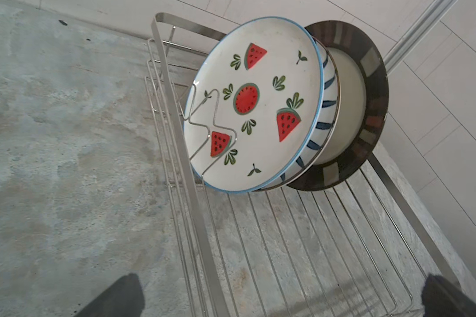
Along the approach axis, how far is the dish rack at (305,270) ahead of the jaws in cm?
Approx. 20.3 cm.
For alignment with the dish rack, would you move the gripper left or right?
Easy: right.
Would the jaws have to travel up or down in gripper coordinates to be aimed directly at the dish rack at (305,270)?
It's down.
